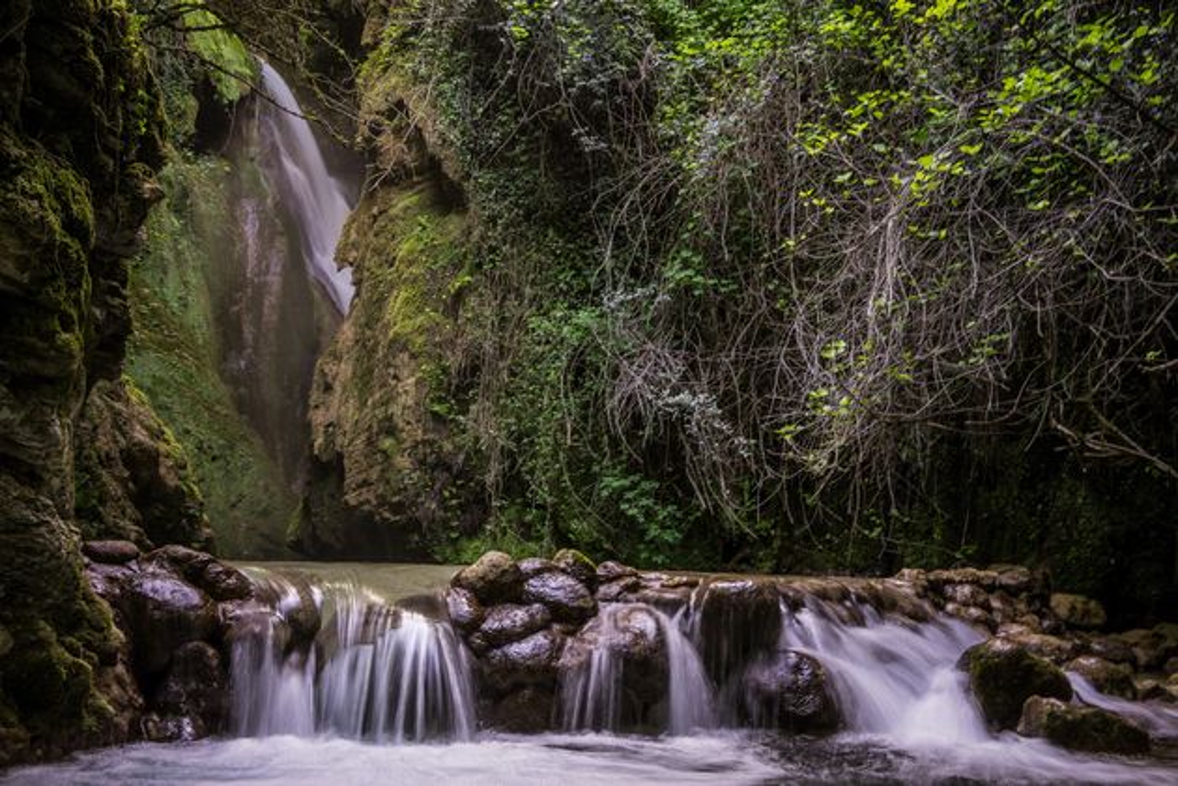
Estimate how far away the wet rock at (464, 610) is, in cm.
480.9
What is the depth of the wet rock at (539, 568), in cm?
506.2
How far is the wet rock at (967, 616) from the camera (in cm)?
596.5
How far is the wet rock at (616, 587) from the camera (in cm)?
513.3
